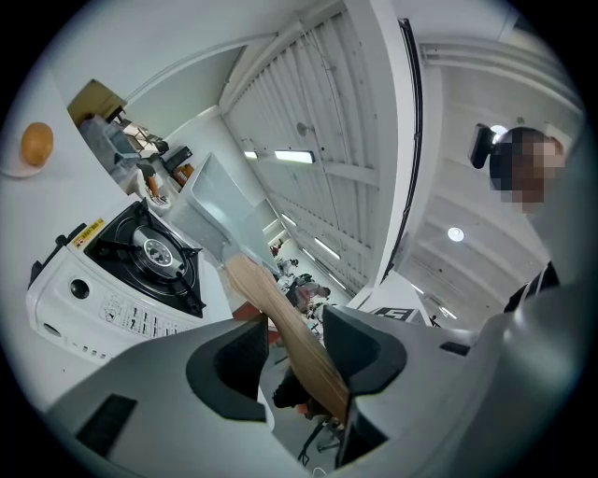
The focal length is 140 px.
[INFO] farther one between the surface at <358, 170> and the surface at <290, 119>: surface at <290, 119>
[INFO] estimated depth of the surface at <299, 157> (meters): 2.15
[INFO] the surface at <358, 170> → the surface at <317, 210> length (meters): 2.21
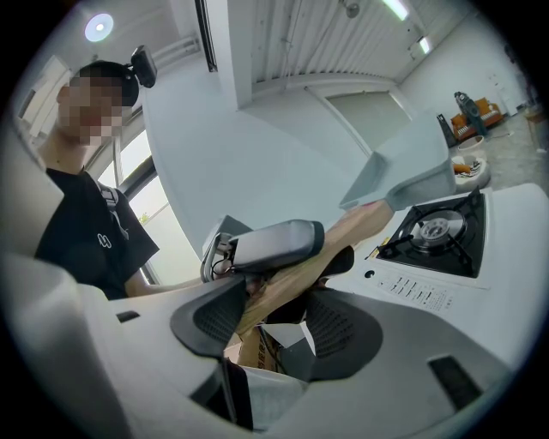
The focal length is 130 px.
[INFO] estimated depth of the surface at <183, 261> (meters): 1.30
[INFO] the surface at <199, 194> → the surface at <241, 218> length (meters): 0.47
